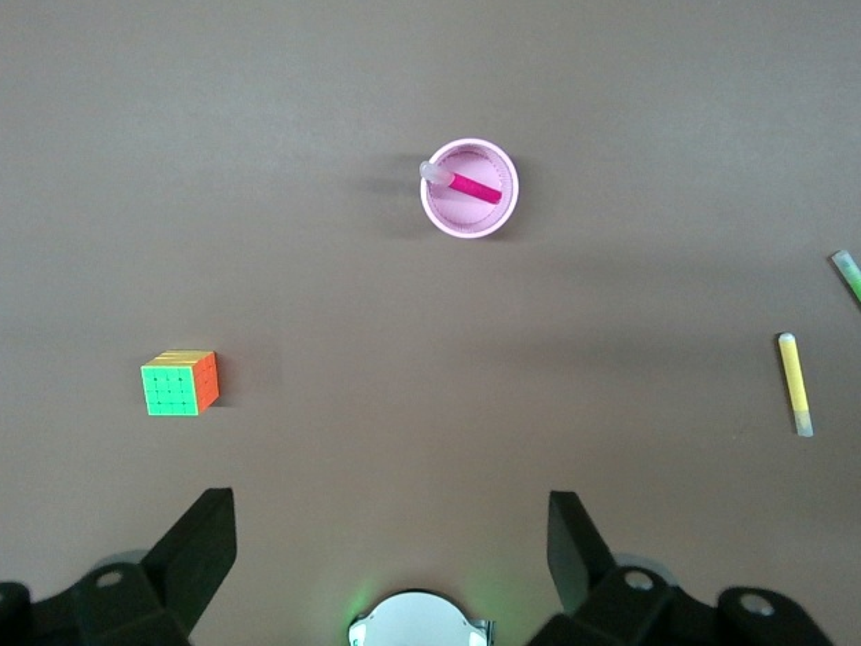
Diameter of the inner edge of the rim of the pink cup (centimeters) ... 8
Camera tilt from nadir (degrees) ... 15
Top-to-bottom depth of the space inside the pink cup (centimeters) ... 9
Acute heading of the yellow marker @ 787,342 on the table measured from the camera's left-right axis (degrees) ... 71
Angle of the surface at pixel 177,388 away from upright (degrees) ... 89
